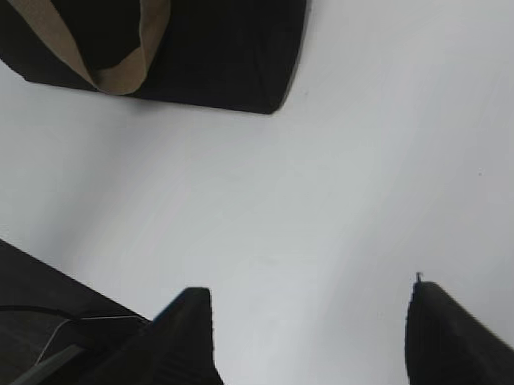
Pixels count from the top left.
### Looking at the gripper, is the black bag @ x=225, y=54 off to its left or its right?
Left

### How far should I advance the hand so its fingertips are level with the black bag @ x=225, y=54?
28.7 cm

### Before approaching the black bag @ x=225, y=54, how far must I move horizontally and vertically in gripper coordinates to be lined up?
Left by 5.8 cm and up by 3.5 cm

